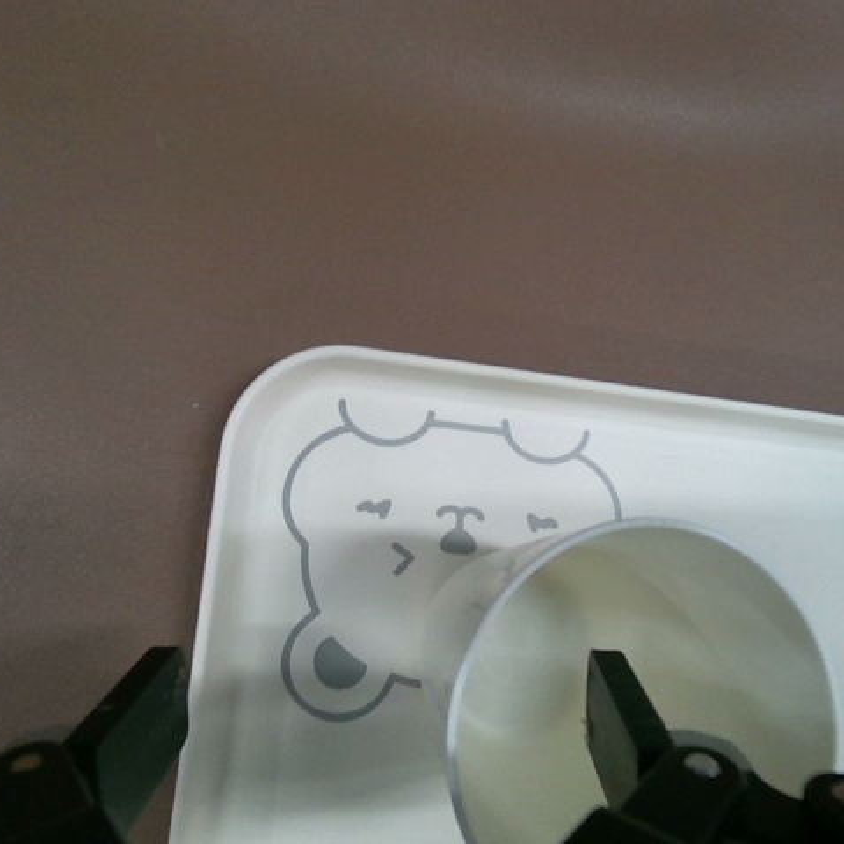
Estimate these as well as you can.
TCP correction for the tray seen at <356, 449> - 11 millimetres left and 53 millimetres up
end effector tip to the cup seen at <718, 646> distance - 83 millimetres
axial distance tip to the tray seen at <356, 449> - 39 millimetres
